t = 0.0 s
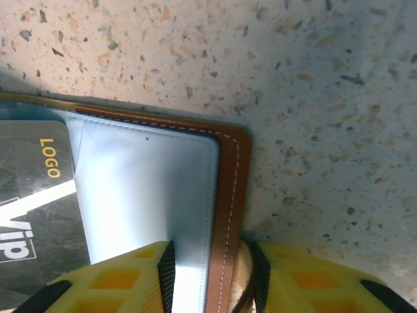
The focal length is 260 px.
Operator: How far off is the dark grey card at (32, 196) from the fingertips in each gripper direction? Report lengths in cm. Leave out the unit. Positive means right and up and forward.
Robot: -6.7, +1.9, +0.9
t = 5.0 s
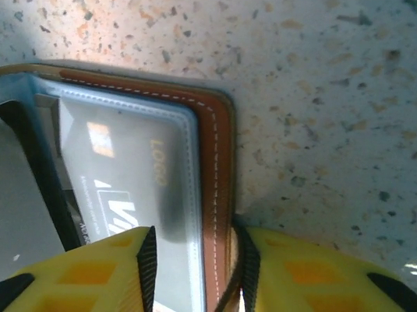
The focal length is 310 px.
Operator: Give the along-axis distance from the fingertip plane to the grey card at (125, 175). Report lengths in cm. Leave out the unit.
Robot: 1.0
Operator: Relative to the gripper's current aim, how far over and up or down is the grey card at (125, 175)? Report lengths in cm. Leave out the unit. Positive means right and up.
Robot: -2.2, +1.8
